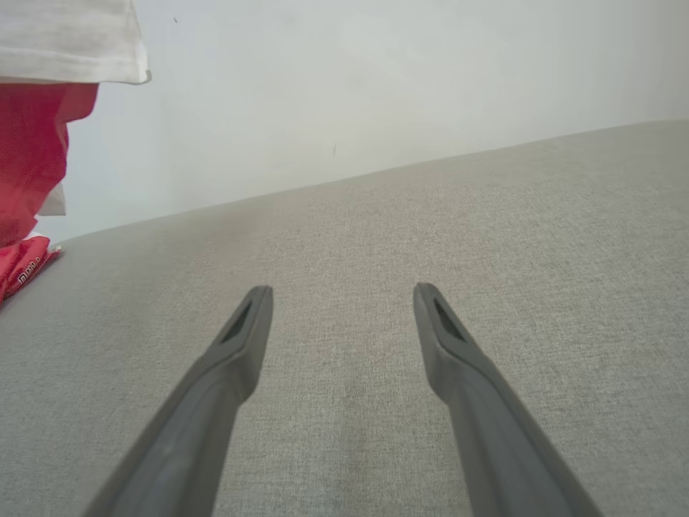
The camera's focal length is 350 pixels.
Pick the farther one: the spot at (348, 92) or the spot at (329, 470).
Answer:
The spot at (348, 92).
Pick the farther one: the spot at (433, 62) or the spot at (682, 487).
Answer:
The spot at (433, 62).
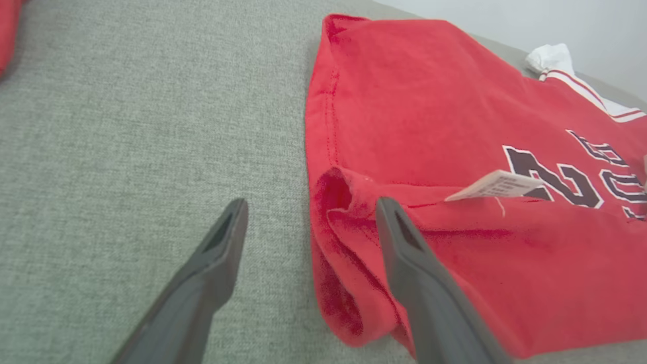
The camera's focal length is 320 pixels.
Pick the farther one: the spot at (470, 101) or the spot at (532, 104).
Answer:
The spot at (532, 104).
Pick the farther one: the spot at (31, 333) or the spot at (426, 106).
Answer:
The spot at (426, 106).
